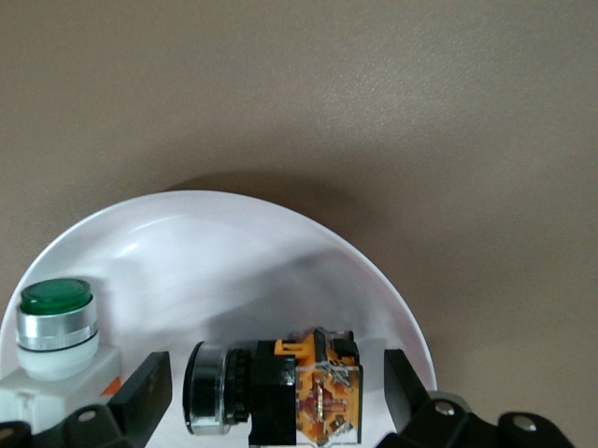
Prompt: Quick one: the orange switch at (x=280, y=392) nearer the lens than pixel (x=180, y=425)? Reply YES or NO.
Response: YES

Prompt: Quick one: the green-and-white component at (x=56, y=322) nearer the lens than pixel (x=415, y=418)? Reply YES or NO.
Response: NO

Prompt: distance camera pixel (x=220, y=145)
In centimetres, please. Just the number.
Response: 14.8

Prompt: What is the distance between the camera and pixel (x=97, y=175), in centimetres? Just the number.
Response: 15.5

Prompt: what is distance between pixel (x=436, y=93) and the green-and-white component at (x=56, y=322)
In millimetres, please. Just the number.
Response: 169

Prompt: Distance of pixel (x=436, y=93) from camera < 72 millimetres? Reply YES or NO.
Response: NO

